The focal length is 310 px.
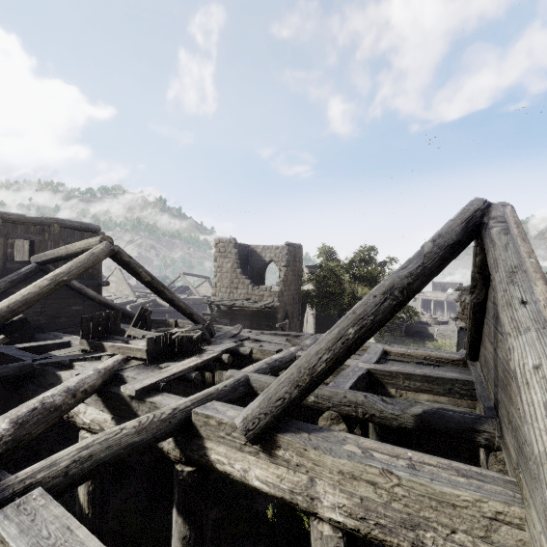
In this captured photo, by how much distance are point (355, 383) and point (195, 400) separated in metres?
3.13

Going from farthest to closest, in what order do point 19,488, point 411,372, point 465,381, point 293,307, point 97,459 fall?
point 293,307
point 411,372
point 465,381
point 97,459
point 19,488

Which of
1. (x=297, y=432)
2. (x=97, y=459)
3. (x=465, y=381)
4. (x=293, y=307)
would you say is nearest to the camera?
(x=97, y=459)

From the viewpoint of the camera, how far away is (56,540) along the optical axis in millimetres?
2516

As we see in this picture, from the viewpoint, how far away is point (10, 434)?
3.48m

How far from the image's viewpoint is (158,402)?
17.0 ft

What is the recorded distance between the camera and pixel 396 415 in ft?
16.3

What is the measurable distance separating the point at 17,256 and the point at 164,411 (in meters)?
16.4

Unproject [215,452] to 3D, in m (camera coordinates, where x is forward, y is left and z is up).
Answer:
(4.58, 0.83, -2.58)

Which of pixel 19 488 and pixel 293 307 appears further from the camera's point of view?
pixel 293 307

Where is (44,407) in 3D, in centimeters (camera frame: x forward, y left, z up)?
(412, 298, -174)

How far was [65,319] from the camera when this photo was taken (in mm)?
12251

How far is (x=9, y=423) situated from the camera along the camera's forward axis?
356 cm

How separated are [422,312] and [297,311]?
45112mm

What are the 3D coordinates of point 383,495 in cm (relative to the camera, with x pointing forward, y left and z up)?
(348, -120, -242)

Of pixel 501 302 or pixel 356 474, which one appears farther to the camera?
pixel 356 474

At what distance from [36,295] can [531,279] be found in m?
9.08

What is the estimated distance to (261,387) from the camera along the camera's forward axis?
244 inches

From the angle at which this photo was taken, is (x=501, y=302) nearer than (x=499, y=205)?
Yes

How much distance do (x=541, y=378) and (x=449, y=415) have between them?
116 inches

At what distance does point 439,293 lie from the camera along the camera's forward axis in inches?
2473

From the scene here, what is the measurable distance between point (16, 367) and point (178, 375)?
387cm

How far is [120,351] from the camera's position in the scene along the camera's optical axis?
717 centimetres
